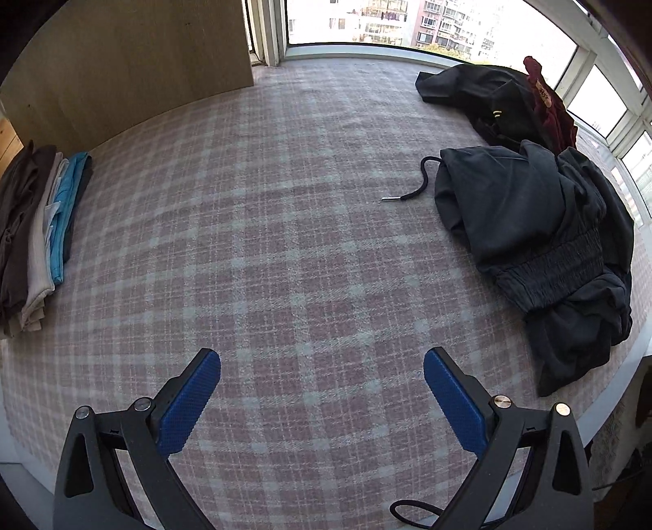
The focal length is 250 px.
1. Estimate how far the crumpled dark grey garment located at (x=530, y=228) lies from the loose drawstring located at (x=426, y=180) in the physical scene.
118mm.
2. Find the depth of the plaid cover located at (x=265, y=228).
209mm.
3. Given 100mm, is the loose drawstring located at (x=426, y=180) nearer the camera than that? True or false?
False.
